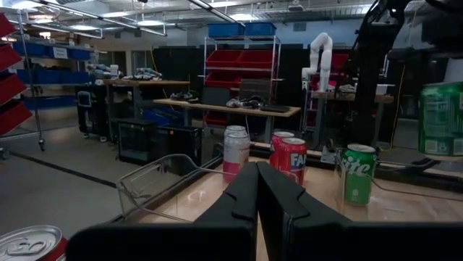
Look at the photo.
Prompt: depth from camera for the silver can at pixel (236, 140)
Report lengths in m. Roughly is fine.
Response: 0.57 m

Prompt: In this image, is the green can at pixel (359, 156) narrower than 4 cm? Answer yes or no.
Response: No

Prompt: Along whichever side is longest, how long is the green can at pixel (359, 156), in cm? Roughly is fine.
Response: 13 cm

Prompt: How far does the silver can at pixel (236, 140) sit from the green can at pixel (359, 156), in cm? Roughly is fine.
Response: 27 cm

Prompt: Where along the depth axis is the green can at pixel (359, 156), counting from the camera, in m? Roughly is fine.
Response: 0.49 m

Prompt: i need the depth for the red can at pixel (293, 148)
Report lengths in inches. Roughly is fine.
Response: 21 in

